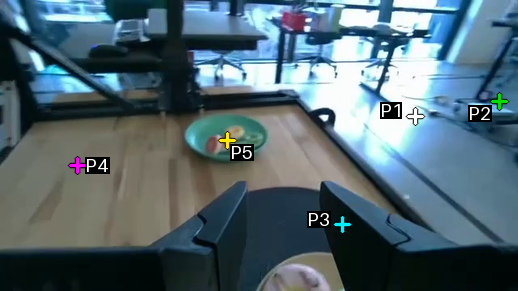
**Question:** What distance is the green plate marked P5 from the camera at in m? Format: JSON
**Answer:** {"result_m": 0.61}

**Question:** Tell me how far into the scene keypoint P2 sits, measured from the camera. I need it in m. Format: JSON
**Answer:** {"result_m": 3.06}

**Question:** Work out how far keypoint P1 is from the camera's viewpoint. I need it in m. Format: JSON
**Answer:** {"result_m": 2.93}

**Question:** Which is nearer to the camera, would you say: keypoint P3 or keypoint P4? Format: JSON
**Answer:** {"result": "keypoint P3"}

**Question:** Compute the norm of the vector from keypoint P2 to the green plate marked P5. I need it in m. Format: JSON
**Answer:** {"result_m": 3.76}

